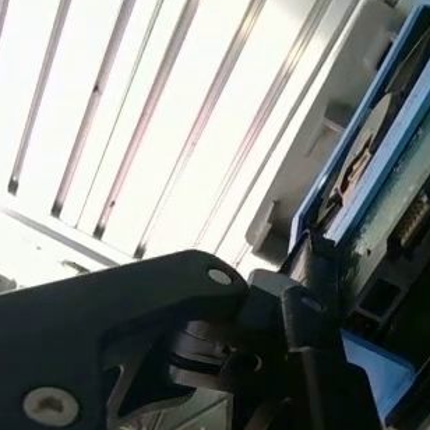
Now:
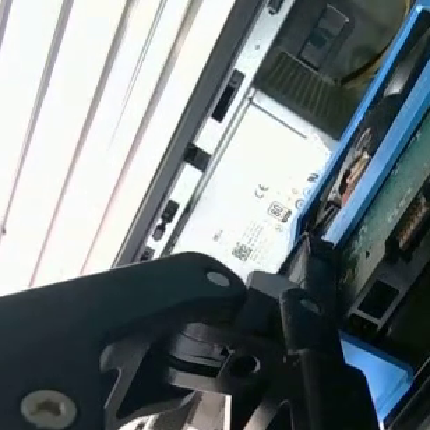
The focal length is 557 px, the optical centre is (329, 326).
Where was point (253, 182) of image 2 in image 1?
out of view
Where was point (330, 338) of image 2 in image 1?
on the gripper
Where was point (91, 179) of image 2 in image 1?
out of view
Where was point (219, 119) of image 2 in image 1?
out of view
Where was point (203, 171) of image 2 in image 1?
out of view
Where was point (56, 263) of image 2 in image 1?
[146, 15]
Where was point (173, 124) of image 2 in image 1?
out of view
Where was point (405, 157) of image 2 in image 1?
moved
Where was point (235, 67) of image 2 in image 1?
out of view
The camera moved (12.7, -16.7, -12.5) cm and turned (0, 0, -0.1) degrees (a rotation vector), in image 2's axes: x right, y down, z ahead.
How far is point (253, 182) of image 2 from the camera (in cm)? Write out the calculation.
Same point in image 1: out of view, so can't triangulate
Depth: about 30.1 cm
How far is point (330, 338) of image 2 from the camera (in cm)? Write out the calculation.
Same point in image 1: it moves with the camera, so can't triangulate
Depth: about 10.8 cm
